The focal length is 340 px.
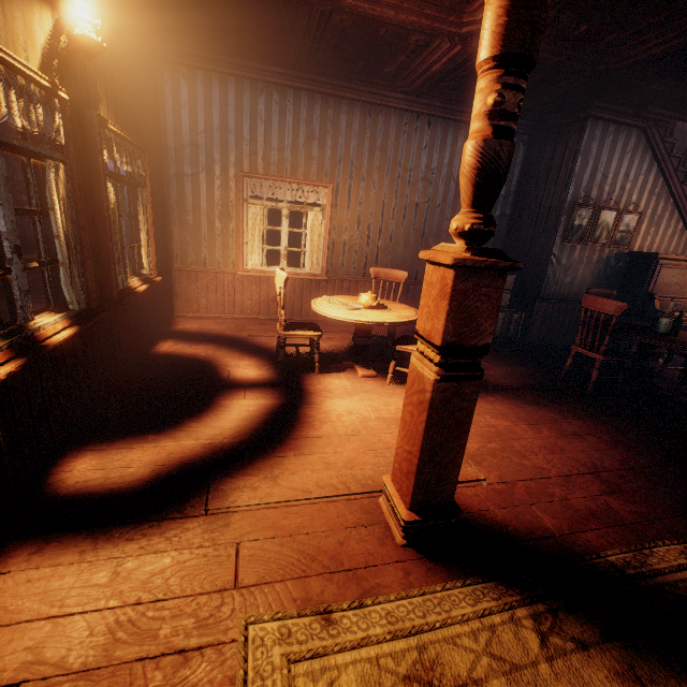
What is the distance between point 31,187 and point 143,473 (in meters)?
2.03

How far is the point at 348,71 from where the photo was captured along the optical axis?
5.11m

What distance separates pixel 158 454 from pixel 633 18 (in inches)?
233

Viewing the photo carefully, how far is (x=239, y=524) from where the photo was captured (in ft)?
6.70

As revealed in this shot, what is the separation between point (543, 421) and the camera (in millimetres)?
3635

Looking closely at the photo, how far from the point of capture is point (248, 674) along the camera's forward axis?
4.44 feet

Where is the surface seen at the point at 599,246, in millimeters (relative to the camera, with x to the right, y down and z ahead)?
(4629, -1757, 6211)

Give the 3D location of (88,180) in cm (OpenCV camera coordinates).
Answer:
(-219, -140, 296)

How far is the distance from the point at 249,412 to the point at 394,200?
4.91 meters

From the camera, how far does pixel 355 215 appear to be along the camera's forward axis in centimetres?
629

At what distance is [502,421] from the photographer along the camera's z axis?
355cm

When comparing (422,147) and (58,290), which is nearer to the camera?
(58,290)

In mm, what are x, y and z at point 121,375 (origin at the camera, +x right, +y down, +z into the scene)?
(-2362, 337, 3660)

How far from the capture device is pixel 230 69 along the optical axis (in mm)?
5086

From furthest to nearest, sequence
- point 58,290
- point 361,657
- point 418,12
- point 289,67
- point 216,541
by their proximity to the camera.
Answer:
point 289,67 → point 418,12 → point 58,290 → point 216,541 → point 361,657

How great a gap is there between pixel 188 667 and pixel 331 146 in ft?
21.1

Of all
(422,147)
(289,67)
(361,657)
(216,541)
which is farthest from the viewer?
(422,147)

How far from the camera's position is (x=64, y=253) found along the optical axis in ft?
8.21

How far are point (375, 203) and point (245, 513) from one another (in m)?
5.66

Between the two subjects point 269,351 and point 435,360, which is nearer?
point 435,360

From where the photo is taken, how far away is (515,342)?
6.51 metres

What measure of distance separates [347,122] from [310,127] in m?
0.63

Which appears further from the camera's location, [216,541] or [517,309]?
[517,309]
